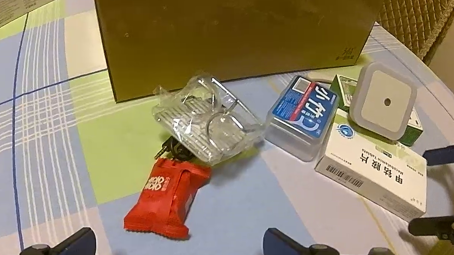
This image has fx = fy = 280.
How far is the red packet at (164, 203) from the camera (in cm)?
21.7
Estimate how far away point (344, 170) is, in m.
0.229
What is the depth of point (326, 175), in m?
0.248
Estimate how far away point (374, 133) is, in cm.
24.0
